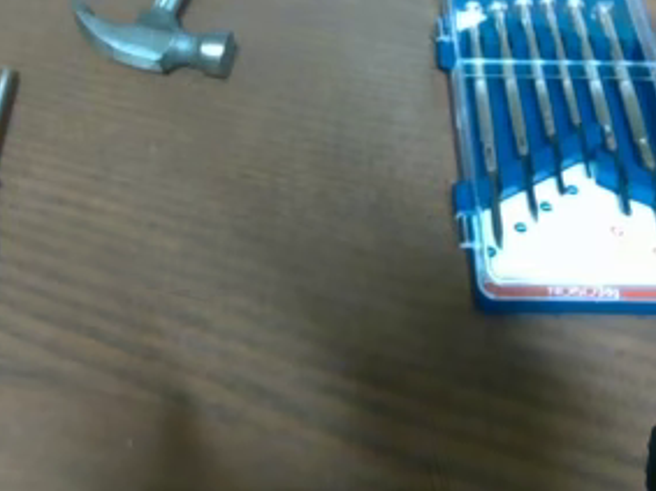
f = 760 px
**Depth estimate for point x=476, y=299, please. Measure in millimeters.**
About 224 mm.

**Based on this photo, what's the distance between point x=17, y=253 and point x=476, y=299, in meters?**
About 0.139 m.

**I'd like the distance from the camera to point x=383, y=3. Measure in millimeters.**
About 288 mm.

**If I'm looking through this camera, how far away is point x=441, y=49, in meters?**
About 0.264 m.

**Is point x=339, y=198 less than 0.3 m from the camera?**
Yes.

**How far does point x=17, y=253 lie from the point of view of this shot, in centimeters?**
About 22.7 cm.

